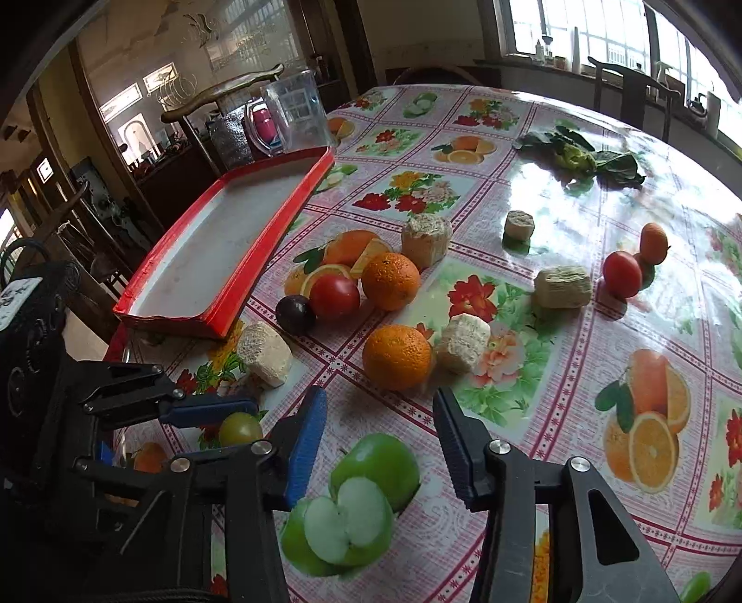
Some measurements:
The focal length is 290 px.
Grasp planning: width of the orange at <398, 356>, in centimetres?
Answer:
About 3.4 centimetres
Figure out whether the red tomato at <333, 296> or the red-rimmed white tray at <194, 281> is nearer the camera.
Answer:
The red tomato
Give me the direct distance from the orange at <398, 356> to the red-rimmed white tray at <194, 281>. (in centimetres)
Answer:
About 24.5 centimetres
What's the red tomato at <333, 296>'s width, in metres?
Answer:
About 0.031 metres
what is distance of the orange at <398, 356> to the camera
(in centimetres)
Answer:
About 13.3 centimetres
